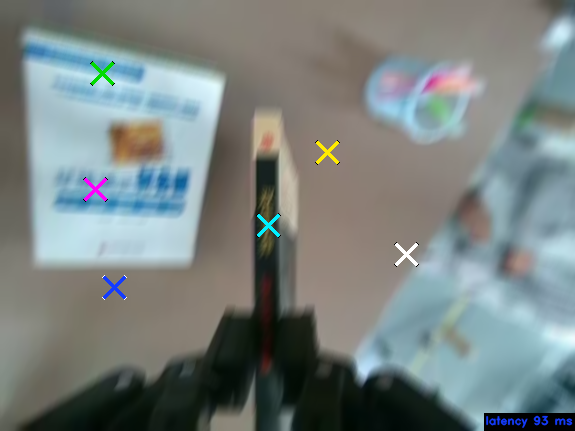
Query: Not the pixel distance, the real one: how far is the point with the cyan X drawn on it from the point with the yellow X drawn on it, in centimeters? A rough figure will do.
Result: They're about 40 cm apart.
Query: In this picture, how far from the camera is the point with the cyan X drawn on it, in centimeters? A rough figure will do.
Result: Somewhere near 14 cm.
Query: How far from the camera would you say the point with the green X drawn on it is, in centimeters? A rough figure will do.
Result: I'd estimate 32 cm.
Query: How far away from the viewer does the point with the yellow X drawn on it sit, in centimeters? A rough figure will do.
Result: 52 cm.
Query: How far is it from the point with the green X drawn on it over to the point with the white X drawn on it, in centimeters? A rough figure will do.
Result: Straight line: 63 cm.
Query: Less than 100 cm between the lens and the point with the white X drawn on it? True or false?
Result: true
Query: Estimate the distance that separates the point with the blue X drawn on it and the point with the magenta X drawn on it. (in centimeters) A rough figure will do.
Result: 18 cm
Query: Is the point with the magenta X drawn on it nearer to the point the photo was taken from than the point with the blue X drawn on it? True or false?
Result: true
